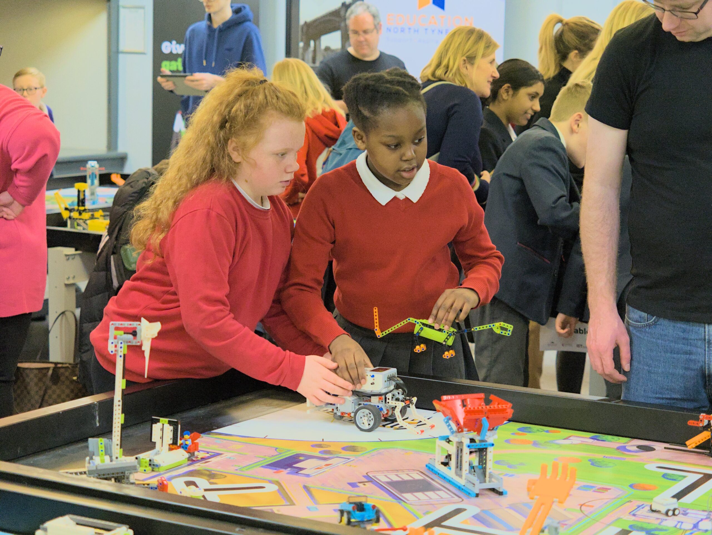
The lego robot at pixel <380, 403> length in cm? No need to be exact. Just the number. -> 21
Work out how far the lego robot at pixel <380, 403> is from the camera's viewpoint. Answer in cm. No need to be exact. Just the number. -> 241
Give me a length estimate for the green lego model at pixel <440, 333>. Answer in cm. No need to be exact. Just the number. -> 28
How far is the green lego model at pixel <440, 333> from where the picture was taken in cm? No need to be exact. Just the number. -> 261
